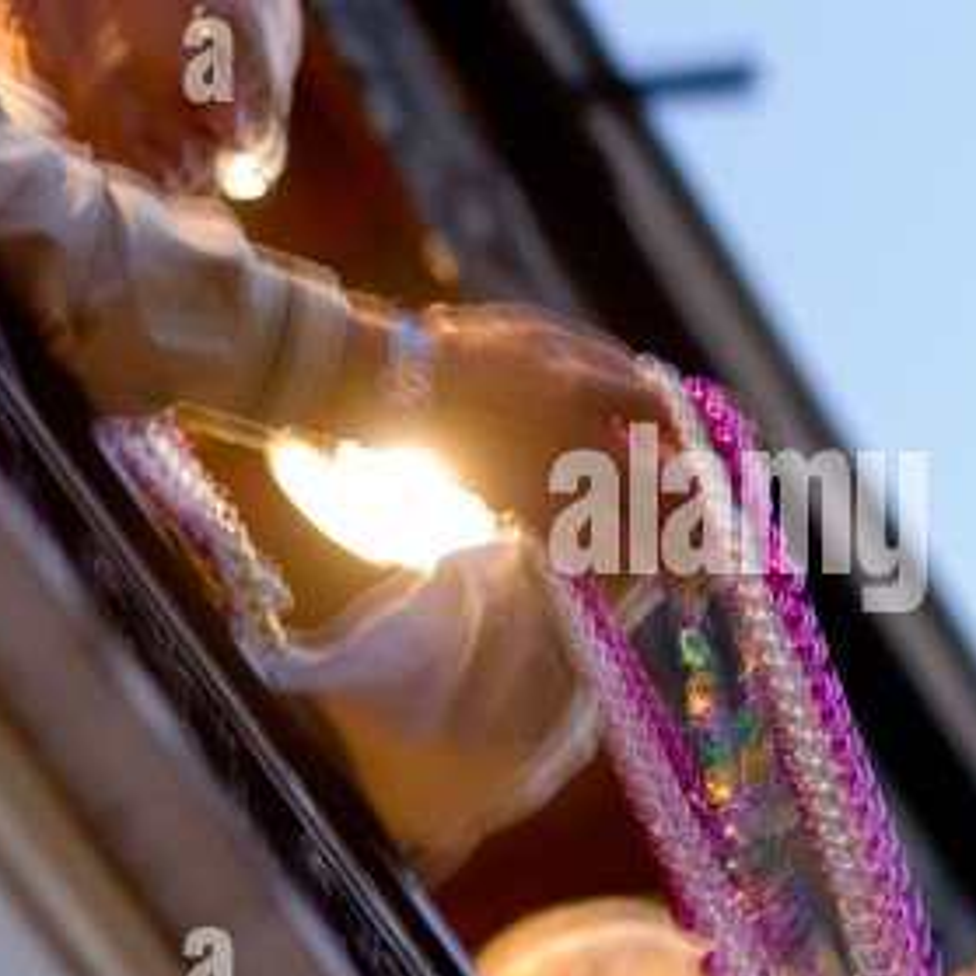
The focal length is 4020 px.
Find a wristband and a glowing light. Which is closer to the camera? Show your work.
Wristband: pixel (407, 365), depth ≈ 238.5 cm
Glowing light: pixel (383, 501), depth ≈ 290.9 cm
Depths: 238.5 < 290.9
Closer to the camera: wristband
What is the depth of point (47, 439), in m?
2.237
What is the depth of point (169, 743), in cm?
218.2
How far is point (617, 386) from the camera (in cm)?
240.5
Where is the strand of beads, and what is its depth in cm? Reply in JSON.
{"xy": [830, 757], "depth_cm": 243.7}
